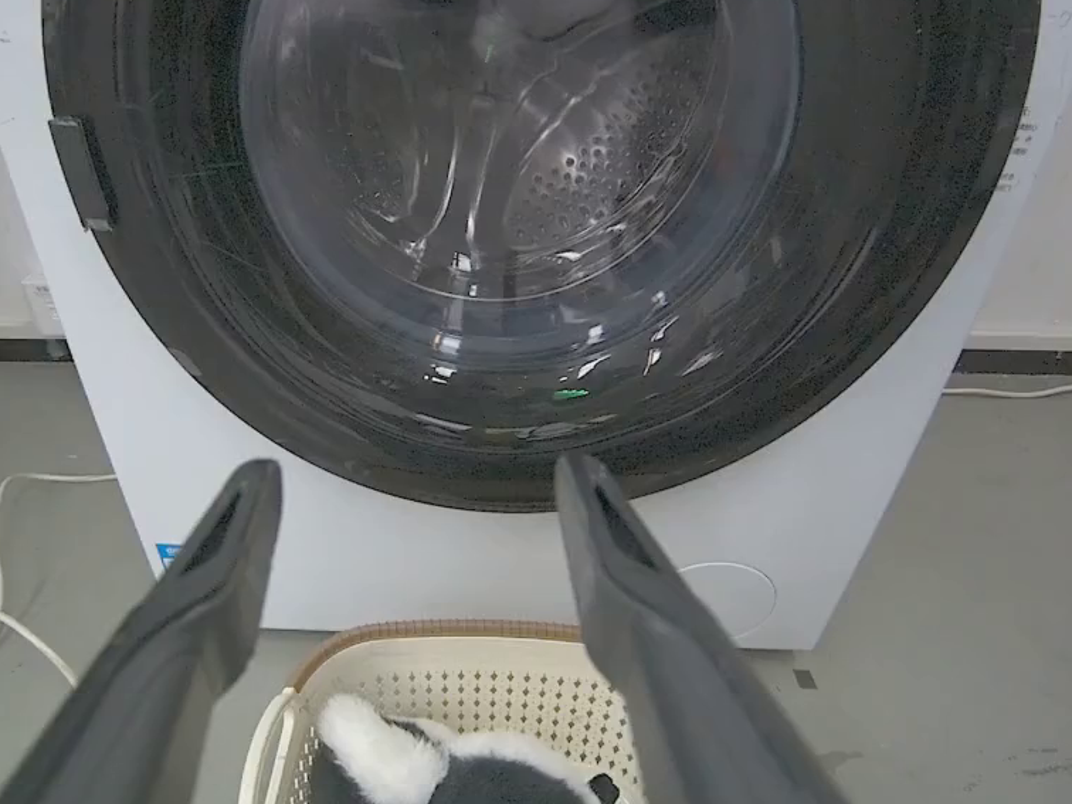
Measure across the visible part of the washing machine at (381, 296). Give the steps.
Real span ~ 59.4 cm
Opposite edges: (54, 296), (981, 296)
Span in pixels = 981 - 54 = 927 px
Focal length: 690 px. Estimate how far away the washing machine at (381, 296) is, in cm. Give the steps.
Distance from the camera = focal length * real span / span in pixels = 690 * 59.4 / 927 = 44.2 cm
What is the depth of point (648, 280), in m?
0.456
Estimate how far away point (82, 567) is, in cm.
78.8
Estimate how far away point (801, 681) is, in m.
0.643
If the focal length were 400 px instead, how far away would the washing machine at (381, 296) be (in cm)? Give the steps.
Distance from the camera = focal length * real span / span in pixels = 400 * 59.4 / 927 = 25.6 cm
